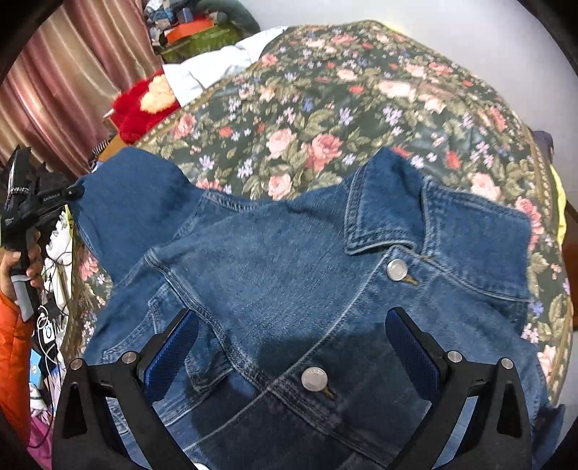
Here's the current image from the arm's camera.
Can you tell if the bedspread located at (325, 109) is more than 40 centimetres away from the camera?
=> no
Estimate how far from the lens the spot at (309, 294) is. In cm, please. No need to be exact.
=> Close to 17 centimetres.
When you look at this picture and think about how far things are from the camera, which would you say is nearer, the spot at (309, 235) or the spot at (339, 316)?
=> The spot at (339, 316) is nearer.
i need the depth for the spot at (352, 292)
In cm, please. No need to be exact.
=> 16 centimetres from the camera.
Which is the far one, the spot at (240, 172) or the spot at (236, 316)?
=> The spot at (240, 172) is farther.
